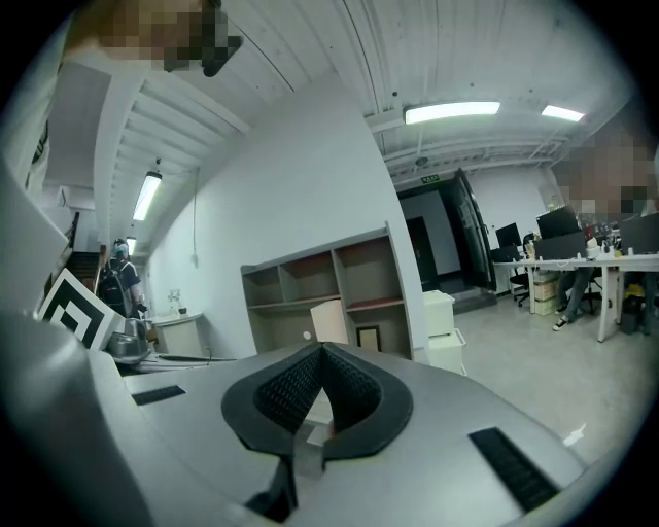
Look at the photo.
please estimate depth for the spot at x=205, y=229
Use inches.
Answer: 50.0 inches.
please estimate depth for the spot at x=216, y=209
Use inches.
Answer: 47.3 inches.
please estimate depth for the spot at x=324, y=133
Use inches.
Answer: 32.1 inches.
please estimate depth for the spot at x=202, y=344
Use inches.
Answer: 51.9 inches.
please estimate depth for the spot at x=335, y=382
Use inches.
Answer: 3.5 inches.
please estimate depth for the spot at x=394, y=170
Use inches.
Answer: 94.6 inches.
